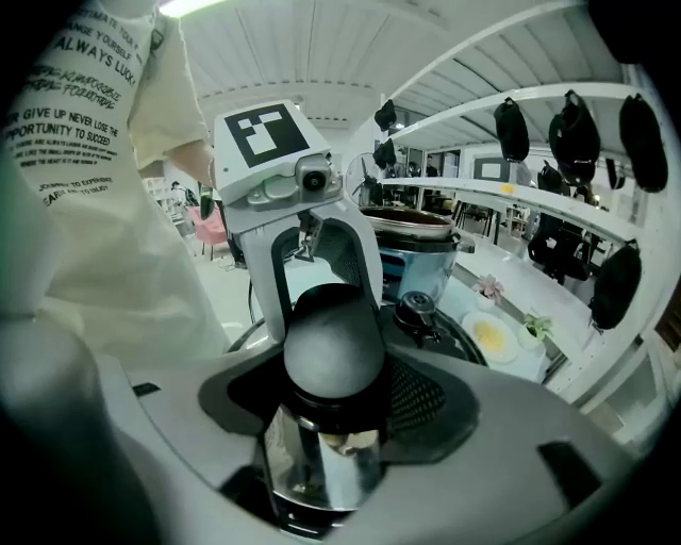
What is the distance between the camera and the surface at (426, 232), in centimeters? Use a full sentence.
The depth of the surface at (426, 232) is 23.0 cm.
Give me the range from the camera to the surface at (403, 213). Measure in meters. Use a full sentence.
Along the camera's viewing axis, the surface at (403, 213) is 0.388 m out.
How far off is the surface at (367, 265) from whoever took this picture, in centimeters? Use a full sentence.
The camera is separated from the surface at (367, 265) by 13.7 cm.
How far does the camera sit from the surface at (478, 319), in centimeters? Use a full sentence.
The range from the camera to the surface at (478, 319) is 31.9 cm.
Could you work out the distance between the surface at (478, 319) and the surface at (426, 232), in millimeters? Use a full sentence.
The estimated distance from the surface at (426, 232) to the surface at (478, 319) is 299 mm.
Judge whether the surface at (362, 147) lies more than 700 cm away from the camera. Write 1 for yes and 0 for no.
0
